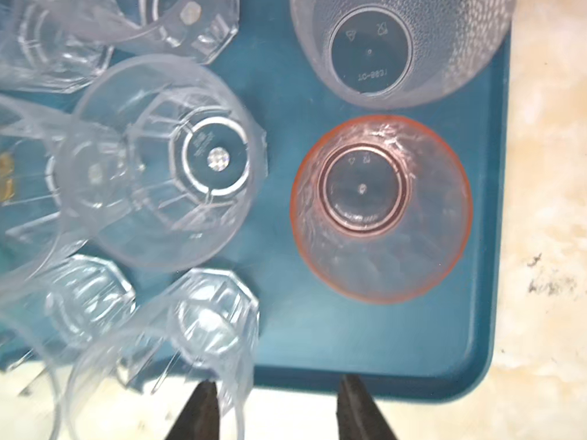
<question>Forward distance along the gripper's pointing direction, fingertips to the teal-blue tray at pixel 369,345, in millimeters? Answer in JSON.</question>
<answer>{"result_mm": 118}</answer>
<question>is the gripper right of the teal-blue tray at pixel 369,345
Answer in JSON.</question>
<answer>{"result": false}</answer>
